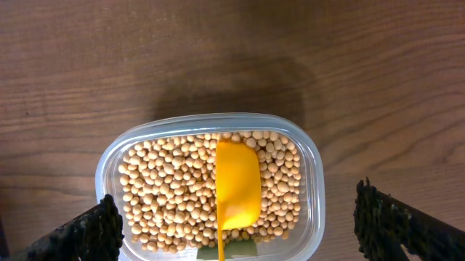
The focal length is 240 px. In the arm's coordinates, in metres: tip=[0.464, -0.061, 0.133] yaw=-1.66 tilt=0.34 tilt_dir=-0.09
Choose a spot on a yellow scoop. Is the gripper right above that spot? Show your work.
Yellow scoop: at (237, 170)
Where the gripper would land: (230, 170)
Offset right in the picture ≈ 0.005 m
Offset up in the picture ≈ -0.001 m
Picture right, in the arm's axes = (cos(yaw), sin(yaw)) = (cos(-1.66), sin(-1.66)) = (-0.089, -0.996)
Picture up, in the arm's axes = (-sin(yaw), cos(yaw)) = (0.996, -0.089)
Move = offset right × picture right + offset up × picture up = 0.005 × (-0.089, -0.996) + (-0.001) × (0.996, -0.089) = (-0.001, -0.005) m
Goal = tip + move = (0.464, -0.061) + (-0.001, -0.005) = (0.463, -0.066) m
Distance to move = √((-0.001)² + (-0.005)²) = 0.005 m
Lined up (within 0.02 m)? 0.005 < 0.02, so yes
